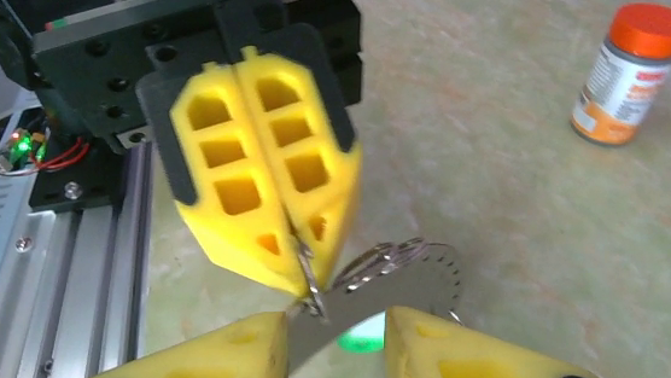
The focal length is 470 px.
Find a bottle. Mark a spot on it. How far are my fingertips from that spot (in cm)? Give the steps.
Where the fingertips would meet: at (336, 332), depth ≈ 9.3 cm
Bottle: at (647, 38), depth ≈ 33.3 cm
Ahead = object depth - fingertip depth = 33.3 - 9.3 = 24.0 cm
Right of the fingertips ≈ 22.7 cm
Down from the fingertips ≈ -11.5 cm
Distance = √(ahead² + right² + down²) = √(24.0² + 22.7² + (-11.5)²) = 35.0 cm
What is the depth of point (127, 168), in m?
0.393
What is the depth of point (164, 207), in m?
0.365
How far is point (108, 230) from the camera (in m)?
0.351
